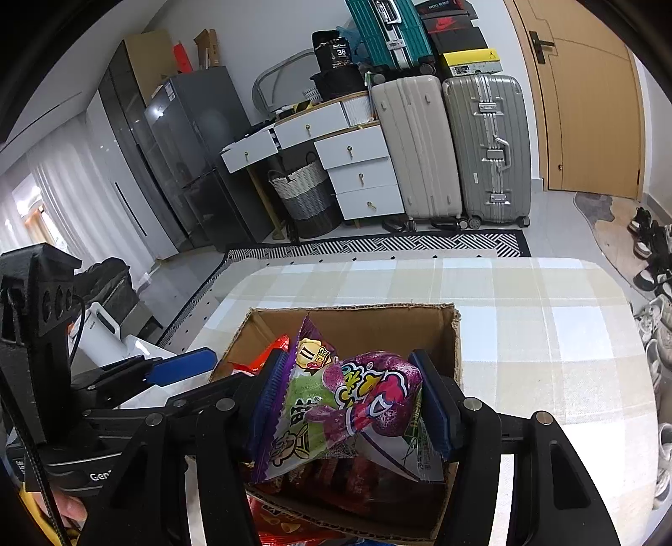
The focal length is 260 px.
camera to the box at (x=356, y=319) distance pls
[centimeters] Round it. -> 20
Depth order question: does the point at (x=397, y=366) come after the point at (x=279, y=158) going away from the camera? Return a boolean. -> false
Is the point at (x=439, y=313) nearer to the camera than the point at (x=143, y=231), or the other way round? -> point at (x=439, y=313)
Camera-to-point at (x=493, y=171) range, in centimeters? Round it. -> 90
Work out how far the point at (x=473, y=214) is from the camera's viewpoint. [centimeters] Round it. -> 110
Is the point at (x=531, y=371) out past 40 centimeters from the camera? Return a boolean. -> false
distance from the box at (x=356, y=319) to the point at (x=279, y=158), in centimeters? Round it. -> 169
